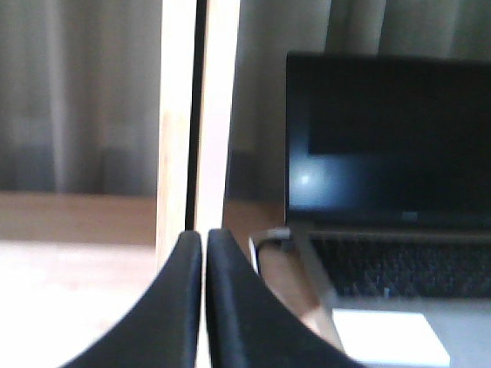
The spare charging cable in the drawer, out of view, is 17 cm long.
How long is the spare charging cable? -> 17 cm
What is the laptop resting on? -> The laptop is on a wooden surface.
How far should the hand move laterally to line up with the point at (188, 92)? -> Roughly 0.5 centimeters left for the point at (188, 92).
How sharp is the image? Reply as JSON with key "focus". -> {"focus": "blurry"}
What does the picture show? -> A blurry close view of an open laptop on a wooden surface beside pale upright posts, with a dark gripper tip at the bottom and a grey backdrop behind.
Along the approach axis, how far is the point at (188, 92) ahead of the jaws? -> 13.7 centimeters more.
